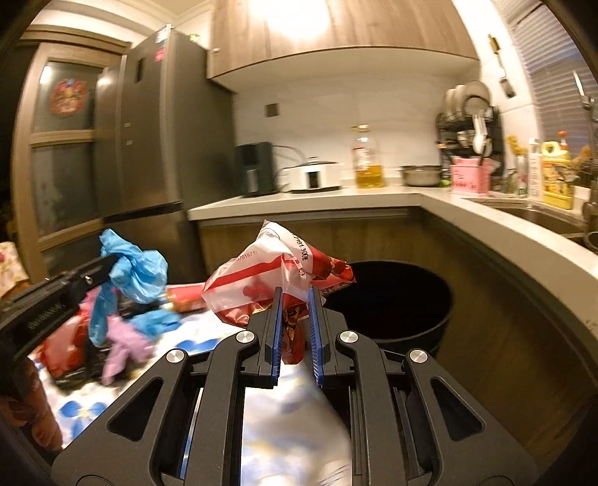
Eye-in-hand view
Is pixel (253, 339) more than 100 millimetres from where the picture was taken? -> No.
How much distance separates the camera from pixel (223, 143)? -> About 1250 millimetres from the camera.
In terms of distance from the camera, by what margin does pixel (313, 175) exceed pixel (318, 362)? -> by 983 millimetres
